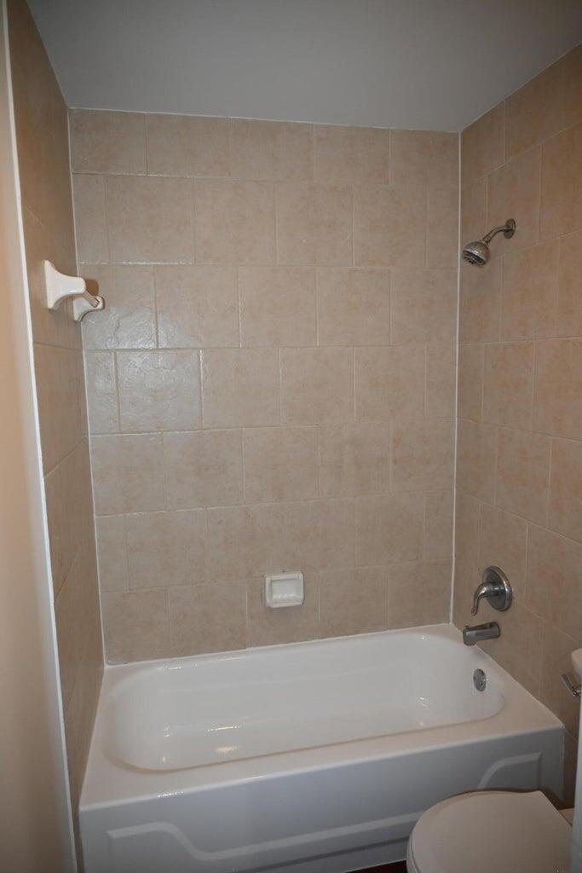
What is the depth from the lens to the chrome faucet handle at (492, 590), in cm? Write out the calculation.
Edges: (495, 566), (496, 611)
Physical size across the view ≈ 17.1 cm
Size in pixels = √((496 - 495)² + (611 - 566)²) = 45 px
Focal length ≈ 580 px
Depth = focal length × physical size / size in pixels = 580 × 17.1 / 45 = 220.4 cm
